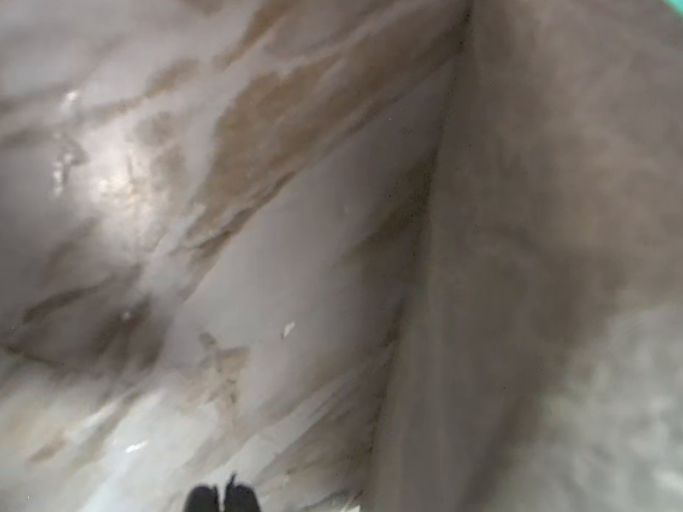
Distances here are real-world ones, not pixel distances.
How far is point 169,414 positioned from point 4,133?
6.4 cm

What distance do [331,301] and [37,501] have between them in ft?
0.21

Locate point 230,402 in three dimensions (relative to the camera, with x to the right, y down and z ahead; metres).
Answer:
(-0.023, 0.027, 0.117)

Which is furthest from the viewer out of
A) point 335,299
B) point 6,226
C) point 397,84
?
point 335,299

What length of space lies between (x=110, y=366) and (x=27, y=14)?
56 millimetres

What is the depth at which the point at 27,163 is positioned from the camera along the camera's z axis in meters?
0.06

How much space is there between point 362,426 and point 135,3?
0.401 feet

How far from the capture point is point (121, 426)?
101 mm

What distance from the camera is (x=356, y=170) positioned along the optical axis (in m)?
0.10

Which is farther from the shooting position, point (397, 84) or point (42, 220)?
point (397, 84)

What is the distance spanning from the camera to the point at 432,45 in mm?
92

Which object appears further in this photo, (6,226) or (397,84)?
(397,84)

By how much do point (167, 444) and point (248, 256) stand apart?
0.04m

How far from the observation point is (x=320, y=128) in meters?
0.09

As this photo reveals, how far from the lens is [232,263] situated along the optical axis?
0.09m

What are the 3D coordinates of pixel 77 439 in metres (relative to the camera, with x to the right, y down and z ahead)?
(-0.046, 0.030, 0.096)

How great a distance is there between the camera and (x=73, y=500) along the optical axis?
105 mm

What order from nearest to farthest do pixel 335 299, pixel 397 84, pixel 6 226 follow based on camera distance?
pixel 6 226
pixel 397 84
pixel 335 299

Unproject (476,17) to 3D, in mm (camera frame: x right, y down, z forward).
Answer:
(20, -34, 90)

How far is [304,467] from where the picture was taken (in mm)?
153

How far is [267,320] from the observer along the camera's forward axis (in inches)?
4.26
